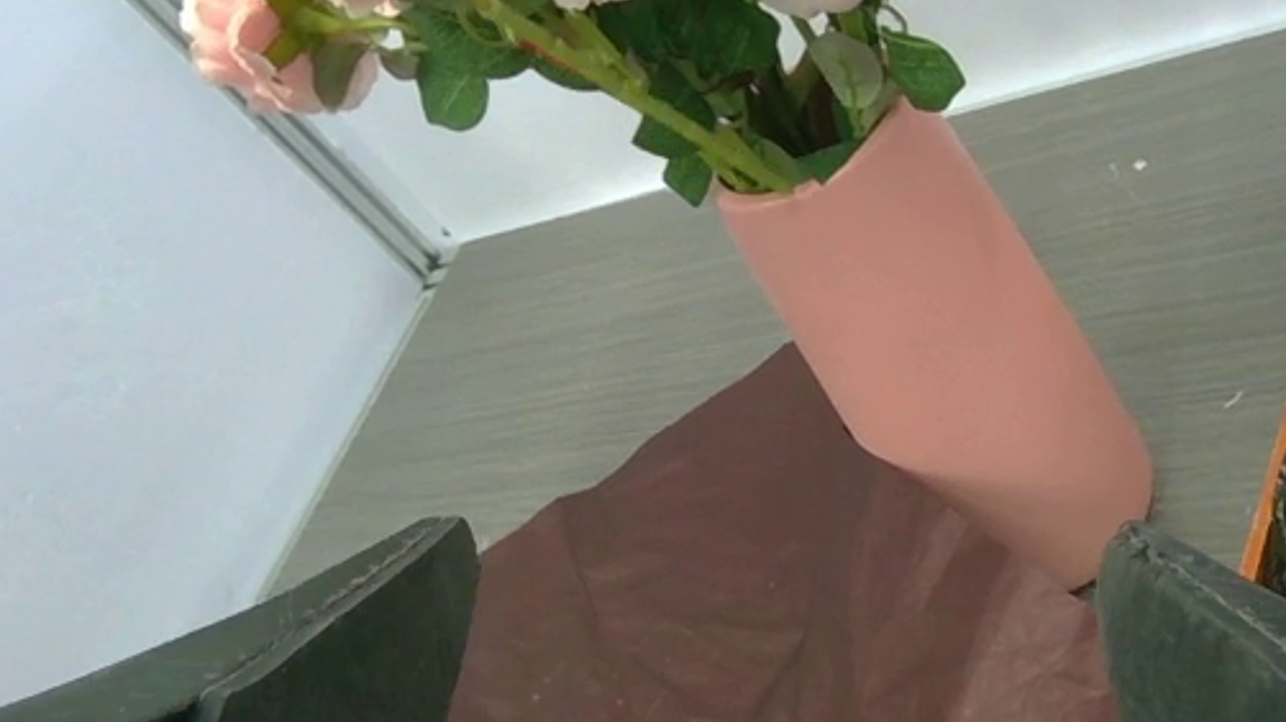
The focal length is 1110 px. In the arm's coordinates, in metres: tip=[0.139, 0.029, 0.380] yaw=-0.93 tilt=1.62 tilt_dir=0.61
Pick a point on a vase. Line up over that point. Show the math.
Vase: pixel (890, 262)
Going straight down, the gripper lands: below the picture
Gap right in the picture ≈ -0.033 m
Gap up in the picture ≈ 0.229 m
Picture right, in the arm's axes = (cos(yaw), sin(yaw)) = (cos(-0.93), sin(-0.93)) = (0.598, -0.802)
Picture up, in the arm's axes = (-sin(yaw), cos(yaw)) = (0.802, 0.598)
Move = gap right × picture right + gap up × picture up = -0.033 × (0.598, -0.802) + 0.229 × (0.802, 0.598) = (0.164, 0.163) m
Goal = tip + move = (0.139, 0.029) + (0.164, 0.163) = (0.303, 0.192) m
Length of the move = √(0.164² + 0.163²) = 0.231 m
Lined up before the move (within 0.02 m)? 0.231 ≥ 0.02, so no
